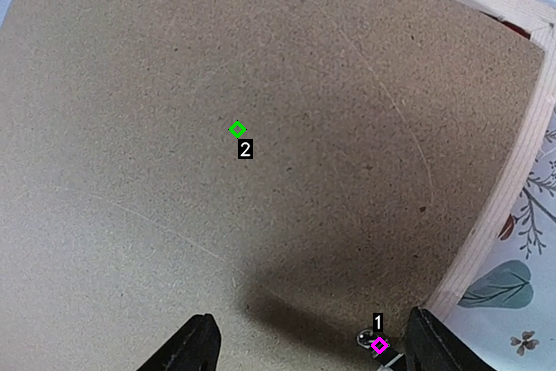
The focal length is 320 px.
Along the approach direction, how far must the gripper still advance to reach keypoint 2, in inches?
1.5

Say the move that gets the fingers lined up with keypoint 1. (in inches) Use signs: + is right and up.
(0.9, -0.3)

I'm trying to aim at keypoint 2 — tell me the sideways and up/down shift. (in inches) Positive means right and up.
(-0.9, 2.1)

